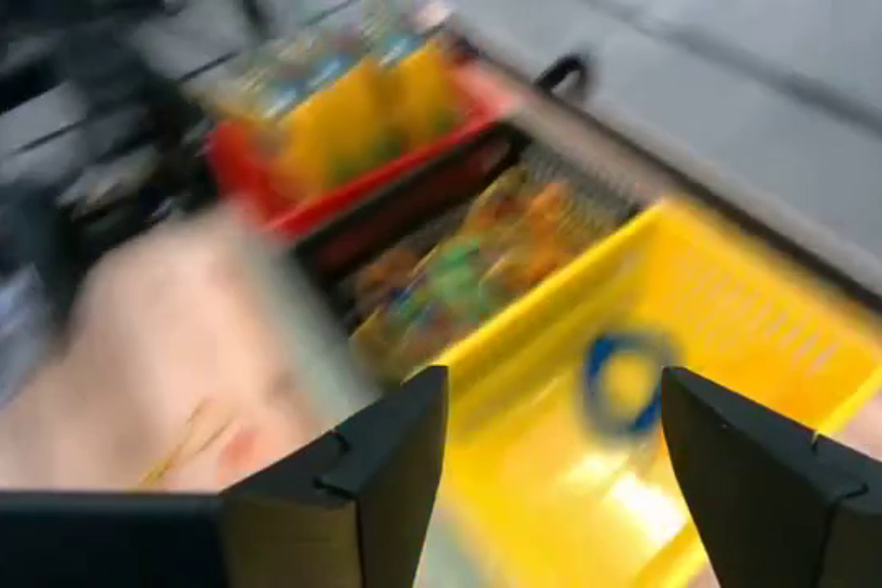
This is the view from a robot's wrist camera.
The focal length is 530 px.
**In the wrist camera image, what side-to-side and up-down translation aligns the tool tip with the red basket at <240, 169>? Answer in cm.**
left 17 / up 2

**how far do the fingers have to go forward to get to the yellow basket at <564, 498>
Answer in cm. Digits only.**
9

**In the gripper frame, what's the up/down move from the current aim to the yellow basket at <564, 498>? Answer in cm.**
down 11

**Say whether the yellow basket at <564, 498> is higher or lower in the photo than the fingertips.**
lower

